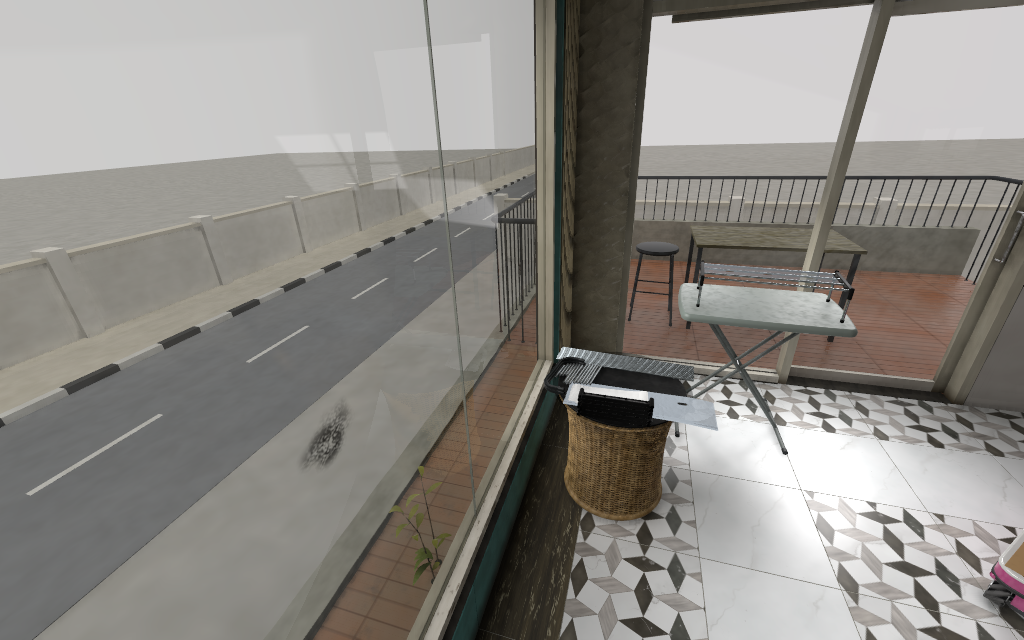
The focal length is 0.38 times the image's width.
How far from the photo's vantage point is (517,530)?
1886mm

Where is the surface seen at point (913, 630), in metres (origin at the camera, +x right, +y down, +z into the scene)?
(1.401, 1.083, 1.472)

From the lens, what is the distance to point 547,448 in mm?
2354

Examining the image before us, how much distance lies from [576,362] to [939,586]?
5.256 feet

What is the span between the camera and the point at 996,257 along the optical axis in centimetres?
231.5

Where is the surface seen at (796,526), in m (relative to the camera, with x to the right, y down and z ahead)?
(1.253, 0.909, 1.857)

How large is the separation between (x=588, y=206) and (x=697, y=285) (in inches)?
32.29

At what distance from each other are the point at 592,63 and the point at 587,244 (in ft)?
3.364

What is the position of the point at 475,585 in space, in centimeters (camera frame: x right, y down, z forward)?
(-12.4, 90.5, 143.9)

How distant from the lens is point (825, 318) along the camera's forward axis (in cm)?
202.7

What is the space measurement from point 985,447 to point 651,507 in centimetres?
191.4

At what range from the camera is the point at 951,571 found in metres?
1.655

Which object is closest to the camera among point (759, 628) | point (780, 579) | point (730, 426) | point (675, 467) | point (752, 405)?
point (759, 628)

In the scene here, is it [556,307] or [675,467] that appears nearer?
[675,467]

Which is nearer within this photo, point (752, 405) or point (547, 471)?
point (547, 471)

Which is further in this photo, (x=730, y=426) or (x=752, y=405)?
(x=752, y=405)

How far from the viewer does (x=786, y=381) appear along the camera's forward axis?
282.3 cm

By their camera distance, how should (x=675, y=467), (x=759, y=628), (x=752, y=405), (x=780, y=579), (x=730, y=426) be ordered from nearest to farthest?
1. (x=759, y=628)
2. (x=780, y=579)
3. (x=675, y=467)
4. (x=730, y=426)
5. (x=752, y=405)

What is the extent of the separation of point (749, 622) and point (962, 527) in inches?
45.55

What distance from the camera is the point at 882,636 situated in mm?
1458

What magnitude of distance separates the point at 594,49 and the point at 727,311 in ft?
5.203

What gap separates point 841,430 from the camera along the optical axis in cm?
240.6

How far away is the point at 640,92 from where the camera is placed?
2.380m
